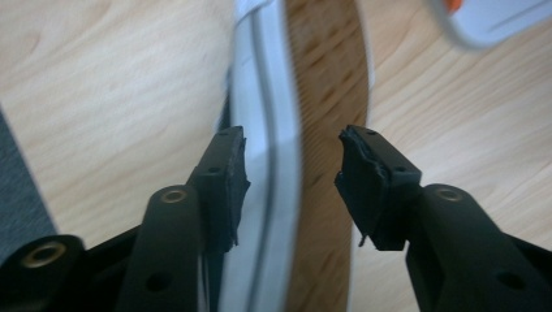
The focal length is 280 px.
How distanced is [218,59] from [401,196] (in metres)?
0.15

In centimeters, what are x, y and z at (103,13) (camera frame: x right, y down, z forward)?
(-11.6, -9.7, 19.0)

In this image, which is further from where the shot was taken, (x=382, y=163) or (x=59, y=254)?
(x=382, y=163)

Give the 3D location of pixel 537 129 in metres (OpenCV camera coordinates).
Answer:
(0.185, -0.018, 0.197)

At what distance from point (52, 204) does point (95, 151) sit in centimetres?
4.4

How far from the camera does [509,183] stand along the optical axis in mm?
194

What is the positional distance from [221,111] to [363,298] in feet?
0.51

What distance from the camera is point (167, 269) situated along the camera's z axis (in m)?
0.05

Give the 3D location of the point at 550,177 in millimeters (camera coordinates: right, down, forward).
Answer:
(192, 15, 196)

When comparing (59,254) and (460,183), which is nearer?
(59,254)

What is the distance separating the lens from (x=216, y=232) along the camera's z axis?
0.252 ft

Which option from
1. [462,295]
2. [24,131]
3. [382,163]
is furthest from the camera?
[24,131]

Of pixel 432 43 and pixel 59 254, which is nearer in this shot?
pixel 59 254

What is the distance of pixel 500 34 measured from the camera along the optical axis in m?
0.19

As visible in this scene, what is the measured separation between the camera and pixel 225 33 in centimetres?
19.2

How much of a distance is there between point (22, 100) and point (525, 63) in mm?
346

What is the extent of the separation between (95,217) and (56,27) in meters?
0.13

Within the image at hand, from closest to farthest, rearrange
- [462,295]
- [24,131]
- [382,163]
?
1. [462,295]
2. [382,163]
3. [24,131]

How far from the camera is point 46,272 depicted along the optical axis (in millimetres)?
52

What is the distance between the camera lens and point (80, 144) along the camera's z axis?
0.18 metres

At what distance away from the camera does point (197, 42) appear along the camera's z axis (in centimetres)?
19.1

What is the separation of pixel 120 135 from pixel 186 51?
0.236 ft

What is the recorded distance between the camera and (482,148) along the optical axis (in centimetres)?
19.5
